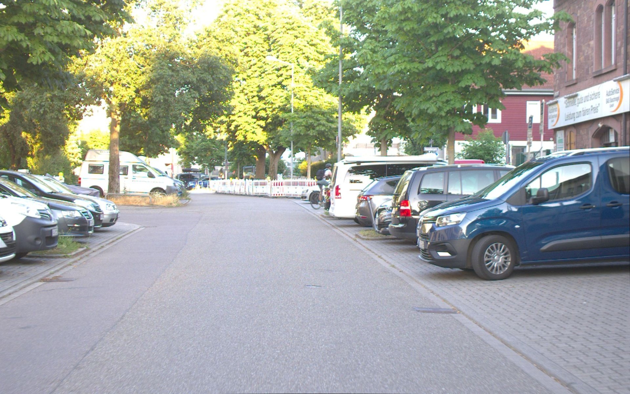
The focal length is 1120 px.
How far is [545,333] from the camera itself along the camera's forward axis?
11177mm

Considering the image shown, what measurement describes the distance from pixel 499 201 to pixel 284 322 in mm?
5377

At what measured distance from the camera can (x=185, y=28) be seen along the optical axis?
52291 millimetres

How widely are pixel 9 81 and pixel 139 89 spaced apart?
1135 inches

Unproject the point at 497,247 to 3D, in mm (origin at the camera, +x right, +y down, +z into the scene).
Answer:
(2598, 754, 15777)

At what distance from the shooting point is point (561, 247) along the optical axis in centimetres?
1584

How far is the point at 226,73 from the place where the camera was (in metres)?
49.4

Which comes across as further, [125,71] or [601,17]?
[125,71]

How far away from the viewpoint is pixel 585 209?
622 inches

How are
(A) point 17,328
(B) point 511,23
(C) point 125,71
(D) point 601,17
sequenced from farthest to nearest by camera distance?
(C) point 125,71 > (D) point 601,17 > (B) point 511,23 > (A) point 17,328

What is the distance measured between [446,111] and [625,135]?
34.4ft

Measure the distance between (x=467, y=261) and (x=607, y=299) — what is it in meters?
2.65

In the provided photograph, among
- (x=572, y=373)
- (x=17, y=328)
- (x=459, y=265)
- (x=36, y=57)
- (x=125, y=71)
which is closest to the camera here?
(x=572, y=373)

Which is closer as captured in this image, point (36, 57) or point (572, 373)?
point (572, 373)

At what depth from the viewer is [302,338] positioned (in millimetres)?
10772

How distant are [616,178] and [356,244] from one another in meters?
9.82

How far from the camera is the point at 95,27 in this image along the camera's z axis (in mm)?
22403

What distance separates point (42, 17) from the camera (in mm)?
20344

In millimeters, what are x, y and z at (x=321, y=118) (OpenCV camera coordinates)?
(542, -4591, 69500)

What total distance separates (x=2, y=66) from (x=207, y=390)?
1373 centimetres

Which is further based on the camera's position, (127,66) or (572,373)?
(127,66)

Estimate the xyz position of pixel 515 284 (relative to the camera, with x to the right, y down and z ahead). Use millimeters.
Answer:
(2837, 1275, 15706)

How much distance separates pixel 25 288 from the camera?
51.0ft
